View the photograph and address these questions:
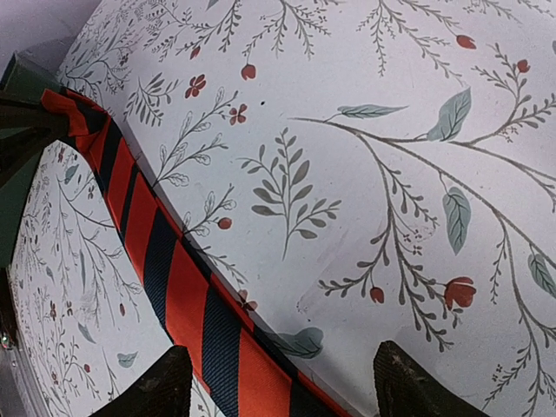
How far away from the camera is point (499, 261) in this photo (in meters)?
0.082

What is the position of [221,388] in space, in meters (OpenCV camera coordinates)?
(-0.025, 0.080, 0.112)

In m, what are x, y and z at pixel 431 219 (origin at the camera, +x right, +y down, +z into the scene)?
(0.054, 0.005, 0.097)

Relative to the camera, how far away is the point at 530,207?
0.080 metres

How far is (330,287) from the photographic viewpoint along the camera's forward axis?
0.359ft

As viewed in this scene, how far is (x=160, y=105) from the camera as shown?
0.592ft

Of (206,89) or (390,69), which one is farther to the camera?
(206,89)

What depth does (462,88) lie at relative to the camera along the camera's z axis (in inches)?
3.83

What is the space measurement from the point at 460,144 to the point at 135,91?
8.69 inches

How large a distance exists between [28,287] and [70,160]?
18.0cm

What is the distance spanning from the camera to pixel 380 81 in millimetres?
114

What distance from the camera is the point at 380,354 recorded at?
0.090 meters

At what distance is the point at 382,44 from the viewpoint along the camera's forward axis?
11.6cm

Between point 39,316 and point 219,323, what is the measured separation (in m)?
0.275

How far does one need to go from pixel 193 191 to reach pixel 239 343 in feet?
0.261

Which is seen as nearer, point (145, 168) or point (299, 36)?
point (299, 36)

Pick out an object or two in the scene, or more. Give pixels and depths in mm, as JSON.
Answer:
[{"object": "striped strip", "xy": [192, 322], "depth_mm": 127}]

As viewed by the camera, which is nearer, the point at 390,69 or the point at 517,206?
the point at 517,206
